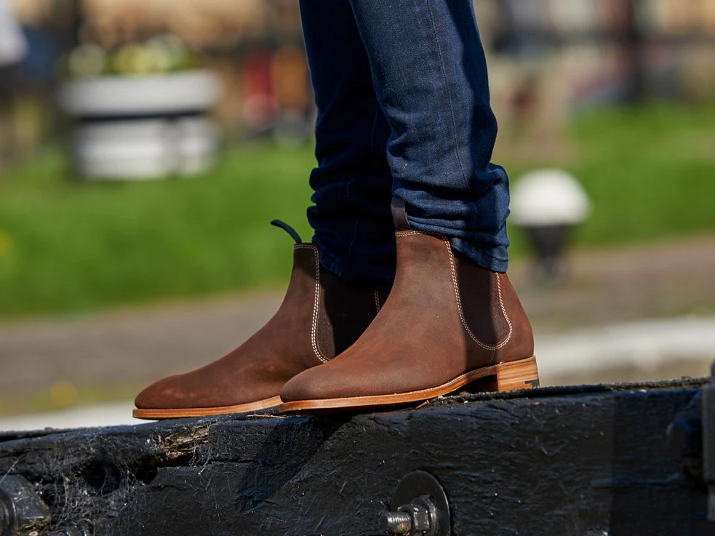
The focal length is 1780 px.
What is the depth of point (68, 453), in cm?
203.3
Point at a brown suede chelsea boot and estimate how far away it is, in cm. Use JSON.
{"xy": [428, 337], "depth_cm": 181.1}
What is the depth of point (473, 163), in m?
1.87
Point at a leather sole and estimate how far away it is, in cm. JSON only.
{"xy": [476, 375], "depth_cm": 187.3}
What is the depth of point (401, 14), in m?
1.82
